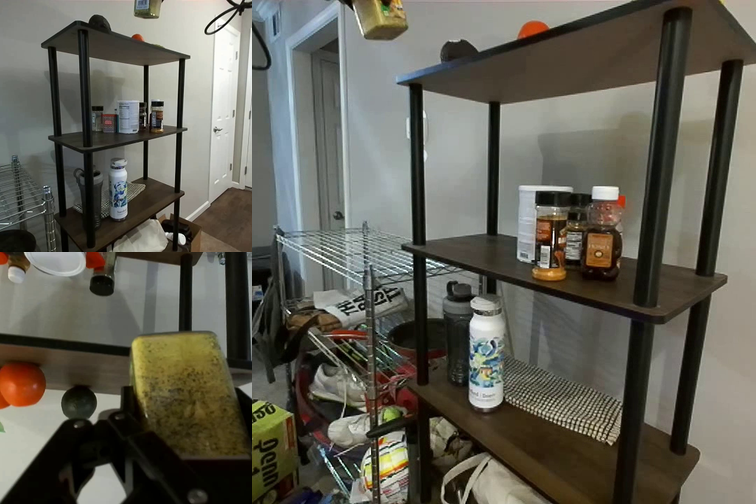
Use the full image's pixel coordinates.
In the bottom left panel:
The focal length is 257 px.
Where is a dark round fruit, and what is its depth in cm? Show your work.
Position in the image: (79, 402)
Edges: (61, 402), (97, 402)
Apparent size = 97 − 61 = 36 px
True size ≈ 6.6 cm
Depth = focal length × true size / apparent size = 257 × 6.6 / 36 = 47.1 cm
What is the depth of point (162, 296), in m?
0.761
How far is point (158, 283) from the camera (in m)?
0.765
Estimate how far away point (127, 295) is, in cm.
74.4
